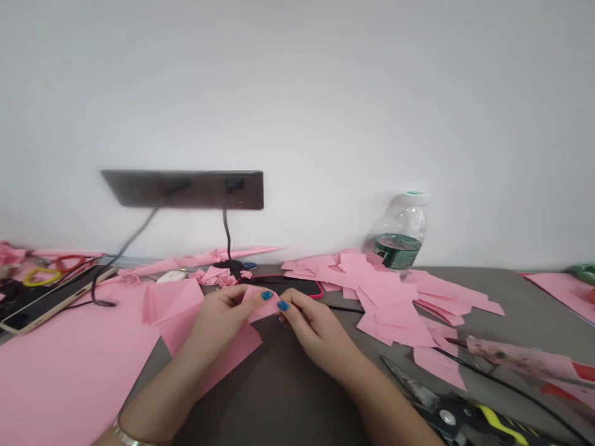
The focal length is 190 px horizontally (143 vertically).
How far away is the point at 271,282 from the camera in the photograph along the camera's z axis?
42.7 cm

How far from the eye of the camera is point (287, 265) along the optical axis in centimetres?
41.8

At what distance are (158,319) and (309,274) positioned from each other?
266 mm

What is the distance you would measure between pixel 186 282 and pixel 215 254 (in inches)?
3.25

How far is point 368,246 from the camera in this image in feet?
1.28

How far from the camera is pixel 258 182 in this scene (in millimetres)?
289

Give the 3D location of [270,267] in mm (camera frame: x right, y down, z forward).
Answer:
(-60, 128, 418)

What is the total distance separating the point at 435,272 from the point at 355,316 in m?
0.23

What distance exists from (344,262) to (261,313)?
207 mm

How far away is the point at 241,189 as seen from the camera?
29.3cm

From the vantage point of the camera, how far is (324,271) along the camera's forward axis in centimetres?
38.3

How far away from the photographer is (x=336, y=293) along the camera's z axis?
352 mm

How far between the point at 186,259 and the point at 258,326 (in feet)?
0.68

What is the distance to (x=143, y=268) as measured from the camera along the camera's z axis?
34.0 centimetres

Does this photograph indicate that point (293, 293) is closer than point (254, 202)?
Yes

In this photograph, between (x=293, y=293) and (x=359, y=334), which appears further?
(x=359, y=334)

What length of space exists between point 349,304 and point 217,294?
21.2 centimetres

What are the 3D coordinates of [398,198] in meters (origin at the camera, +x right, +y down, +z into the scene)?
(0.147, -0.048, 0.323)

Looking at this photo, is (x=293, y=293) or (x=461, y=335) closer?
(x=293, y=293)

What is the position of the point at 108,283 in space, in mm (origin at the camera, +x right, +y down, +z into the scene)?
(-359, 155, 309)

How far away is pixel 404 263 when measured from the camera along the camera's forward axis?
346 mm
